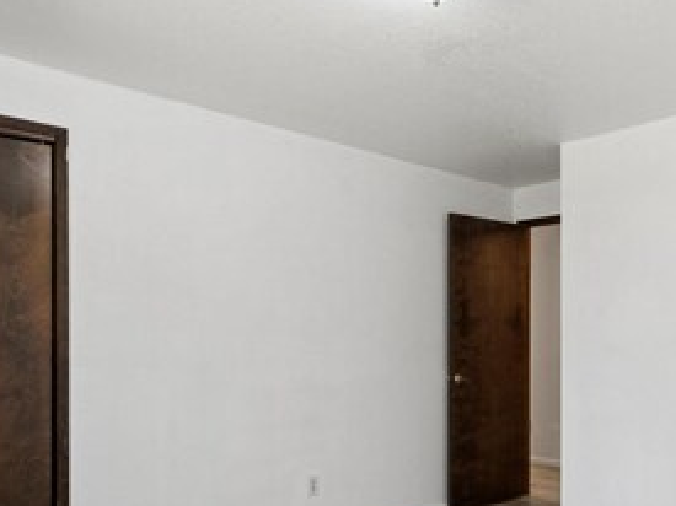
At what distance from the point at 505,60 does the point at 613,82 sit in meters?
0.61

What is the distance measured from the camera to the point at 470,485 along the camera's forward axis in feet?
15.7

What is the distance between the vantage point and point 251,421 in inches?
153

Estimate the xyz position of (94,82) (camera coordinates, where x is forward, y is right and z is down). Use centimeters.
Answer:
(363, -112, -78)

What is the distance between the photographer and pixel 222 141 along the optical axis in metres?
3.99

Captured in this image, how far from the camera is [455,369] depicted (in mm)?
4802

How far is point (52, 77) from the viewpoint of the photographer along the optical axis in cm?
351

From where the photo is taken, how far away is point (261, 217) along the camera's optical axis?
409 cm

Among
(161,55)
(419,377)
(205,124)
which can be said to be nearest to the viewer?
(161,55)

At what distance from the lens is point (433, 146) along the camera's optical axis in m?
4.42

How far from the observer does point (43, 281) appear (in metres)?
3.34

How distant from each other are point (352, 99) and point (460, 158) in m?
1.27

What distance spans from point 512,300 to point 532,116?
1.87 metres

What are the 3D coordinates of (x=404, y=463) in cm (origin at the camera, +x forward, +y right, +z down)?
(455, 47, 147)

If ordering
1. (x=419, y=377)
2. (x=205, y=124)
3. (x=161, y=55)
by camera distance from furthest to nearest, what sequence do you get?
(x=419, y=377) → (x=205, y=124) → (x=161, y=55)

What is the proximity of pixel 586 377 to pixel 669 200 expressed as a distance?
114 centimetres

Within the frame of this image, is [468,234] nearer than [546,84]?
No

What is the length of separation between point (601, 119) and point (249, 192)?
2.02 metres

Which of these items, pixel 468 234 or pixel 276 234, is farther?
pixel 468 234

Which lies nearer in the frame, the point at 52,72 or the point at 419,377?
the point at 52,72

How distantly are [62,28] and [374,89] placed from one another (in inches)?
52.8

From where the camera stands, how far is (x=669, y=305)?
3.54m

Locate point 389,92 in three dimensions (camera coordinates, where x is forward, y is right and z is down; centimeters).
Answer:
(353, 29, -78)
